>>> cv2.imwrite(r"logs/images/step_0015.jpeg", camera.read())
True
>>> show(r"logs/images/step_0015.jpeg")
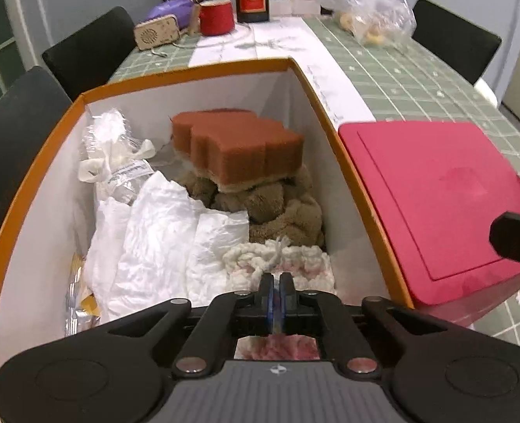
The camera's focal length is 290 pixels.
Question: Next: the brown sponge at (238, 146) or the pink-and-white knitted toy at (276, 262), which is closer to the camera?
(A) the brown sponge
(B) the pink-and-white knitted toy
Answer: (B) the pink-and-white knitted toy

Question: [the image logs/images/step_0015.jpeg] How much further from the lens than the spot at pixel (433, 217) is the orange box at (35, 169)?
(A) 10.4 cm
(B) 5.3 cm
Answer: (B) 5.3 cm

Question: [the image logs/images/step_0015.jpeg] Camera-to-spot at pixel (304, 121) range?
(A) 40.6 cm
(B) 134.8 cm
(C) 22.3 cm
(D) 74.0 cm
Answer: (C) 22.3 cm

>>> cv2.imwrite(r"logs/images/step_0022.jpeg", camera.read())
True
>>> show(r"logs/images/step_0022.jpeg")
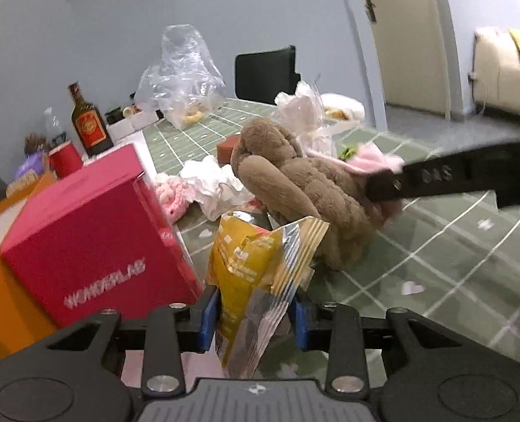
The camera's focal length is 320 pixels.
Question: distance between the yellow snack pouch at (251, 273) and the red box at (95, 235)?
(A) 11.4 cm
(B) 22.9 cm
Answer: (A) 11.4 cm

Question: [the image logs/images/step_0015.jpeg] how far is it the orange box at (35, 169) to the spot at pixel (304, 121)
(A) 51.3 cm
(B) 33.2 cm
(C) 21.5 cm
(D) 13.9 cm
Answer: (C) 21.5 cm

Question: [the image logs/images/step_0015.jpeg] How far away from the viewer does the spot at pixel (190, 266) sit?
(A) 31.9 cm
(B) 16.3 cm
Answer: (B) 16.3 cm

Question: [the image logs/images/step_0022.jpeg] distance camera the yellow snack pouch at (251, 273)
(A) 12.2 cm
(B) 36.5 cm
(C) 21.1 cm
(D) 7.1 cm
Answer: (A) 12.2 cm

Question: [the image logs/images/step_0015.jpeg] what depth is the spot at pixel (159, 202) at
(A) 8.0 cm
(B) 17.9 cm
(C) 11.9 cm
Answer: (B) 17.9 cm

